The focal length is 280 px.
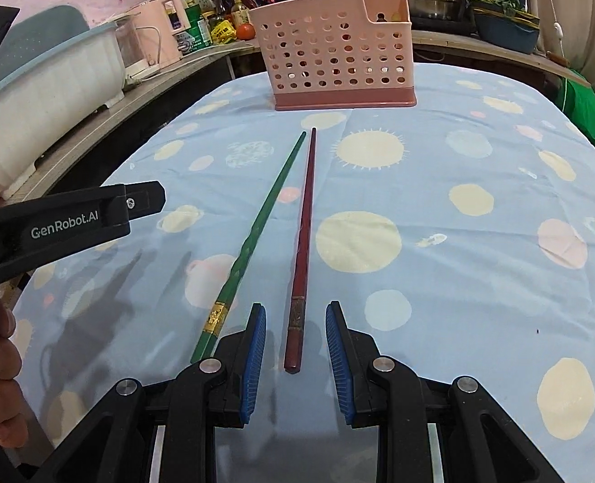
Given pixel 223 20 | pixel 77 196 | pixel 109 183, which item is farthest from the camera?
pixel 223 20

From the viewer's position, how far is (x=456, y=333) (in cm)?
11.8

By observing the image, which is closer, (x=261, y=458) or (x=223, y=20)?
(x=261, y=458)

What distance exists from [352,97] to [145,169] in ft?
0.891

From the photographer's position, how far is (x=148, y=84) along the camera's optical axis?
475mm

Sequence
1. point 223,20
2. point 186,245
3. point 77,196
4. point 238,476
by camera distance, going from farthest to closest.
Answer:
point 223,20
point 186,245
point 238,476
point 77,196

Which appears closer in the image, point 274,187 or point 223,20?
point 274,187

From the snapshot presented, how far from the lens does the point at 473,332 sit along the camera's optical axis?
0.116 meters

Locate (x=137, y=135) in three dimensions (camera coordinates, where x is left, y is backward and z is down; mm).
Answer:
(428, -626, -286)

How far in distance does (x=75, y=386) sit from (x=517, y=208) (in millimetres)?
341

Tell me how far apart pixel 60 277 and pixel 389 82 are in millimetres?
420

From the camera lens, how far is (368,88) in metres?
0.288

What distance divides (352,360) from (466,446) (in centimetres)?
4.6

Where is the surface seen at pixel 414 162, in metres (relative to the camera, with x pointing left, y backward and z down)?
(-0.097, -0.213, -0.066)

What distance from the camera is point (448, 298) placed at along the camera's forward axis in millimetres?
132

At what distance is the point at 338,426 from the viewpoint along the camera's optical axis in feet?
0.335

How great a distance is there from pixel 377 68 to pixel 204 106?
314mm

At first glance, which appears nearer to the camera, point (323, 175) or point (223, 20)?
point (323, 175)

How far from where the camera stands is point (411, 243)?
16.1 cm

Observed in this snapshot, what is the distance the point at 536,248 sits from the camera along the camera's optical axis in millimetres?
133

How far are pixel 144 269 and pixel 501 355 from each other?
23.8cm

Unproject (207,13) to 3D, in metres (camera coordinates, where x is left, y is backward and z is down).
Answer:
(0.390, -0.871, -0.993)

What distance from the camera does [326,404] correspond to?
0.111 meters
